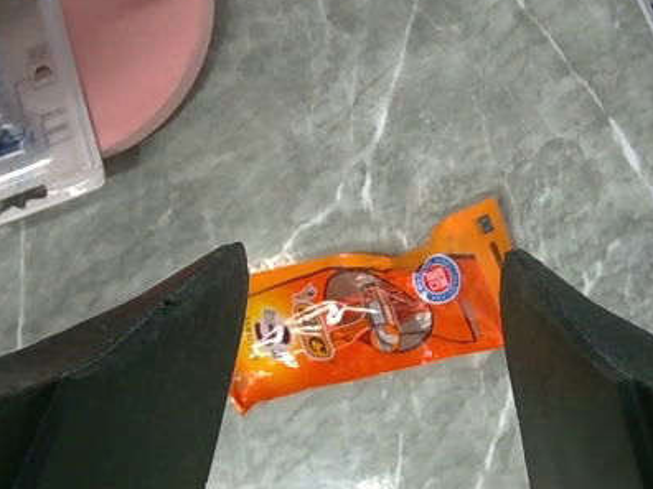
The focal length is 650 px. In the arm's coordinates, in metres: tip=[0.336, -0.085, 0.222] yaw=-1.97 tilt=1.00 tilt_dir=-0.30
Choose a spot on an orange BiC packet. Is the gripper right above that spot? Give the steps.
Orange BiC packet: at (337, 318)
Spot straight below the gripper: (440, 261)
Offset right in the picture ≈ -0.055 m
Offset up in the picture ≈ -0.030 m
Picture right, in the arm's axes = (cos(yaw), sin(yaw)) = (cos(-1.97), sin(-1.97)) = (-0.389, -0.921)
Picture up, in the arm's axes = (-sin(yaw), cos(yaw)) = (0.921, -0.389)
Move = offset right · picture right + offset up · picture up = -0.055 · (-0.389, -0.921) + (-0.030) · (0.921, -0.389) = (-0.006, 0.062) m
New position = tip + move = (0.336, -0.085) + (-0.006, 0.062) = (0.330, -0.023) m
Distance to move = √((-0.006)² + 0.062²) = 0.062 m
Lined up (within 0.02 m)? 0.062 ≥ 0.02, so no
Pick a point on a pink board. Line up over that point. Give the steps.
Pink board: at (139, 41)
Spot straight below the gripper: (440, 261)
Offset right in the picture ≈ -0.169 m
Offset up in the picture ≈ 0.123 m
Picture right, in the arm's axes = (cos(yaw), sin(yaw)) = (cos(-1.97), sin(-1.97)) = (-0.389, -0.921)
Picture up, in the arm's axes = (-sin(yaw), cos(yaw)) = (0.921, -0.389)
Move = offset right · picture right + offset up · picture up = -0.169 · (-0.389, -0.921) + 0.123 · (0.921, -0.389) = (0.179, 0.108) m
New position = tip + move = (0.336, -0.085) + (0.179, 0.108) = (0.515, 0.023) m
Distance to move = √(0.179² + 0.108²) = 0.209 m
Lined up already (within 0.02 m)? 0.209 ≥ 0.02, so no
